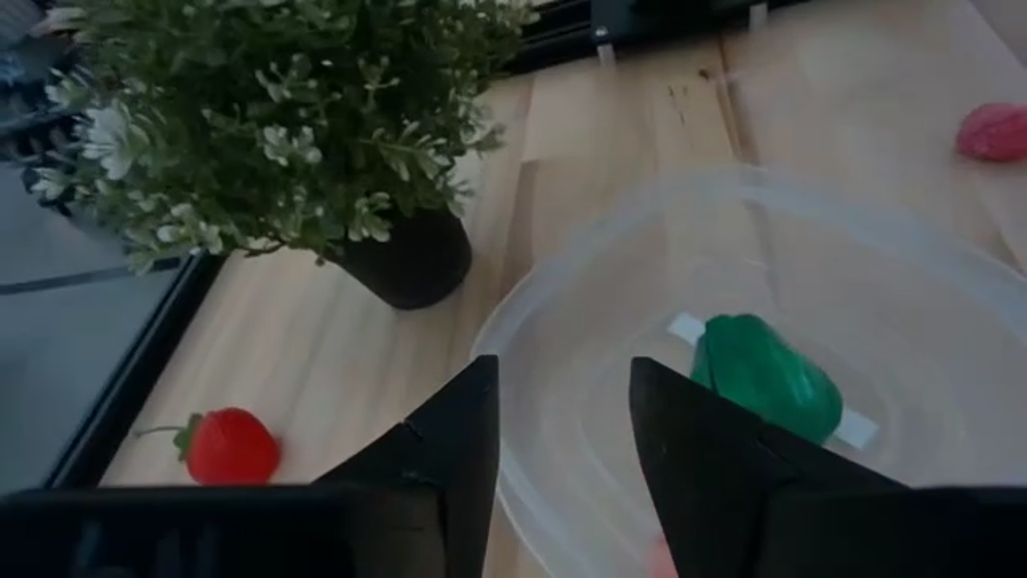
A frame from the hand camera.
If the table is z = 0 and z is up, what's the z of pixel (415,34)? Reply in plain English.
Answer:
Its height is 5.6 inches.
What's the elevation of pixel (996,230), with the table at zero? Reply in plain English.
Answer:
Its height is 0.0 inches.
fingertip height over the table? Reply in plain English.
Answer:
I'd estimate 4.8 inches.
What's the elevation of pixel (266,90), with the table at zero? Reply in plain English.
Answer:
Its height is 6.1 inches.
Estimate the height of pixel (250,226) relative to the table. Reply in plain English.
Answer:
It's 4.8 inches up.
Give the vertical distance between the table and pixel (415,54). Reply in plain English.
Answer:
It's 5.5 inches up.
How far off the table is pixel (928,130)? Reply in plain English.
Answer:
It's 0.0 inches up.
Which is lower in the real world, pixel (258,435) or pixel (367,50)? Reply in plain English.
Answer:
Pixel (258,435) is lower.
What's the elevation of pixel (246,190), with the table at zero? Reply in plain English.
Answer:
It's 5.2 inches up.
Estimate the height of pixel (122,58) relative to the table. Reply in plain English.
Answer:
Its height is 7.0 inches.
